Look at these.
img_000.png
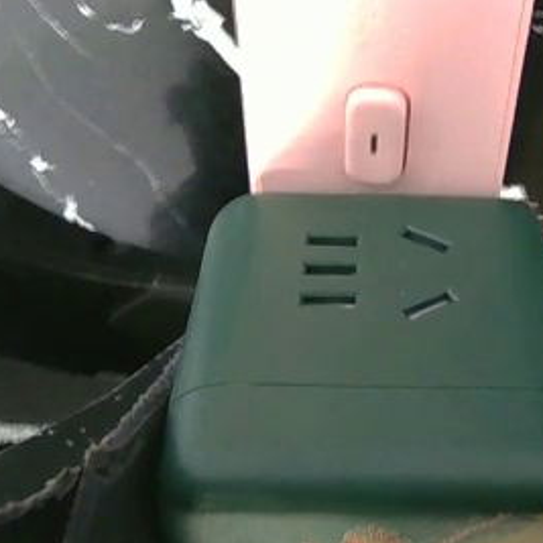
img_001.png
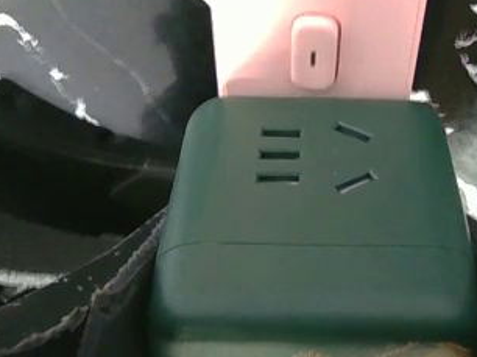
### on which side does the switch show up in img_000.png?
right

